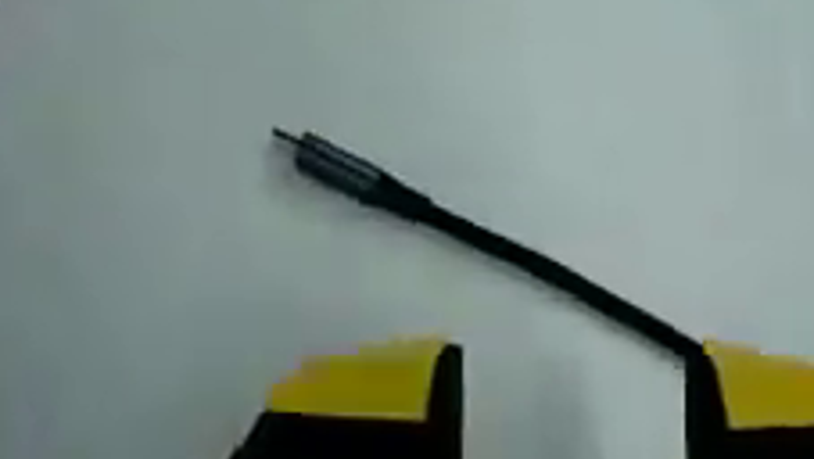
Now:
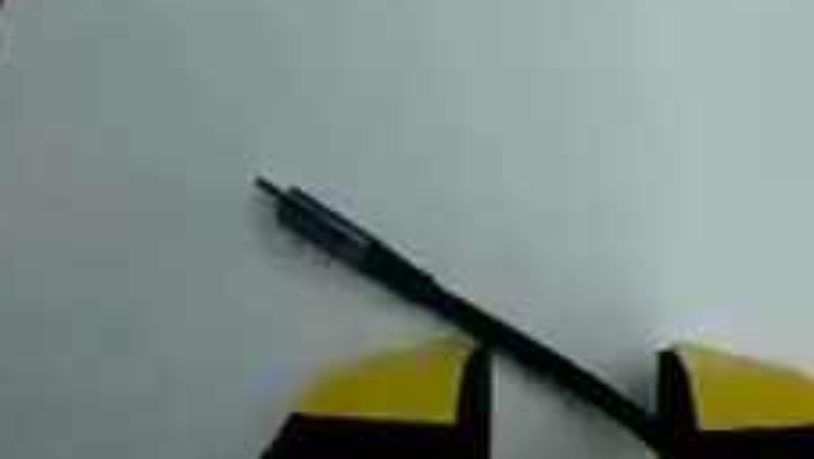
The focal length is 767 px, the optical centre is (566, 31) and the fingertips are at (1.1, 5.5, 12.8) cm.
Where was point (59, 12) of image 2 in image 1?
[43, 15]
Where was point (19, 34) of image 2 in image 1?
[7, 37]
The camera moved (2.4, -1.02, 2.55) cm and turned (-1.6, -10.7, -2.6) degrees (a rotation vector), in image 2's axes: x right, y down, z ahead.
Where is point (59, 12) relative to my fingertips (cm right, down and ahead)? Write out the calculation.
Match in image 1: (43, 15)
Lens distortion: noticeable, but triangulation still works here
Corrected for the turn = (43, 15) rotated by (1.6, 10.7, 2.6) degrees = (232, -22)
Disparity in x = 232 − 59 = 173 px
Pixels from centre = 232 − 566 = -334 px
Depth = (focal length × move right − pixels from centre × move ahead) ÷ disparity = (767 × 2.4 − (-334) × 2.55) ÷ 173 = (1840.8 − (-851.7)) ÷ 173 = 2692.5 ÷ 173 = 15.6 cm
Right of the camera ≈ -12.3 cm
Down from the camera ≈ -0.5 cm
From the fingertips = (right, down, depth) − fingertips = (-12.3, -0.5, 15.6) − (1.1, 5.5, 12.8) = (-13.4, -6.0, 2.8) cm
Between the fingers? no
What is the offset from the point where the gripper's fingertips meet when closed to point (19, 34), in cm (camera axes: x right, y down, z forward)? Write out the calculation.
Match in image 1: (7, 37)
Lens distortion: noticeable, but triangulation still works here
Corrected for the turn = (7, 37) rotated by (1.6, 10.7, 2.6) degrees = (202, -4)
Disparity in x = 202 − 19 = 183 px
Pixels from centre = 202 − 566 = -364 px
Depth = (focal length × move right − pixels from centre × move ahead) ÷ disparity = (767 × 2.4 − (-364) × 2.55) ÷ 183 = (1840.8 − (-928.2)) ÷ 183 = 2769 ÷ 183 = 15.1 cm
Right of the camera ≈ -13.3 cm
Down from the camera ≈ 0.1 cm
From the fingertips = (right, down, depth) − fingertips = (-13.3, 0.1, 15.1) − (1.1, 5.5, 12.8) = (-14.4, -5.4, 2.3) cm
Between the fingers? no
